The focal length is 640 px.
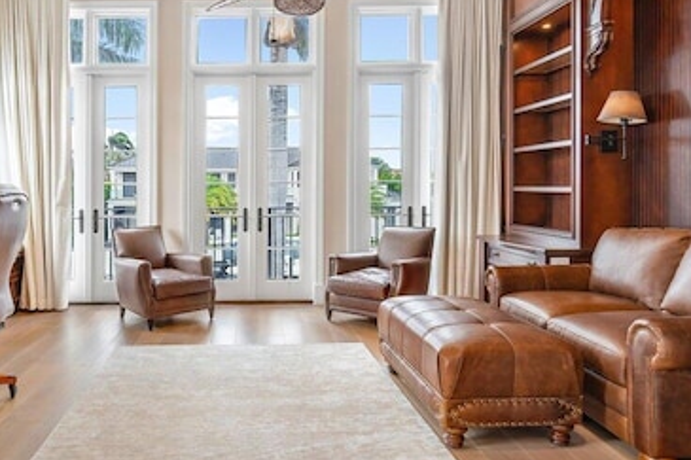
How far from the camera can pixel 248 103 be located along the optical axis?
645 cm

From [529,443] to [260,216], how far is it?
3.90 metres

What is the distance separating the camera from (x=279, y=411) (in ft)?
11.4

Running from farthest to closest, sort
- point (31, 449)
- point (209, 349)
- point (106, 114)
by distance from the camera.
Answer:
1. point (106, 114)
2. point (209, 349)
3. point (31, 449)

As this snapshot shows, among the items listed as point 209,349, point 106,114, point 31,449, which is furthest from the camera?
point 106,114

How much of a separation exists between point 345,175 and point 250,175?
3.15 ft

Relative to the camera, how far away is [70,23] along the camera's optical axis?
20.3 feet

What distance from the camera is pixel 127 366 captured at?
4199mm

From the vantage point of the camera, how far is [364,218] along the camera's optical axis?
21.6 ft

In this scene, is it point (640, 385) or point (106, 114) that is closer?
point (640, 385)

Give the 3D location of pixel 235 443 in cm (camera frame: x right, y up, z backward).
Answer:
(-52, -100, -302)

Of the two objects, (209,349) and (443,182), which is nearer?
(209,349)

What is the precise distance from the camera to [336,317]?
6029 millimetres

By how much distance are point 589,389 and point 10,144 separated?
5233mm

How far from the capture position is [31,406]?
3405mm

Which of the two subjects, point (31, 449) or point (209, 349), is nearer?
point (31, 449)

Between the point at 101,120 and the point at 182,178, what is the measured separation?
1.06m

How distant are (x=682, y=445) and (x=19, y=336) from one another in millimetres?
4493

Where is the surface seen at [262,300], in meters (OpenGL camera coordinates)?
(-0.87, -0.72, -6.57)

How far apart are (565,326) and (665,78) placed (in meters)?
2.09

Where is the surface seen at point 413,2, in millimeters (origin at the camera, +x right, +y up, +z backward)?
(660, 2280, -6486)

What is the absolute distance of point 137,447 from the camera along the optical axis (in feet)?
9.56

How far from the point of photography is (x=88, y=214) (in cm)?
628
